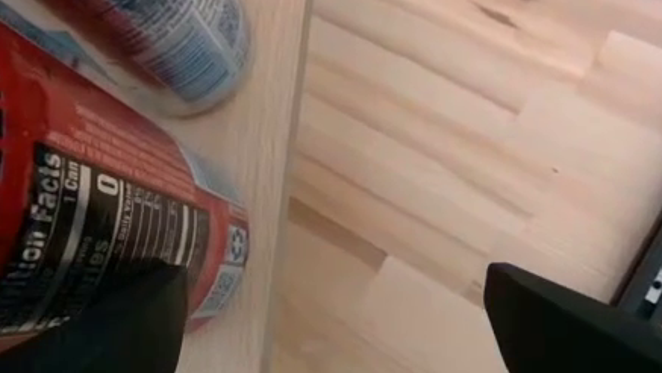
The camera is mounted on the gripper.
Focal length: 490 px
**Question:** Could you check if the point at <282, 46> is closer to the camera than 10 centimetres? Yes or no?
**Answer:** no

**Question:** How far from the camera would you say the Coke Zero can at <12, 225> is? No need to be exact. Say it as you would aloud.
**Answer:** seven centimetres

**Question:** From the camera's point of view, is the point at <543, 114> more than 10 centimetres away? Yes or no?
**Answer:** yes

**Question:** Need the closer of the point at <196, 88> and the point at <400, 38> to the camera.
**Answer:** the point at <196, 88>

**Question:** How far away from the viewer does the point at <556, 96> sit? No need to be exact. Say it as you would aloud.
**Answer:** thirty-one centimetres

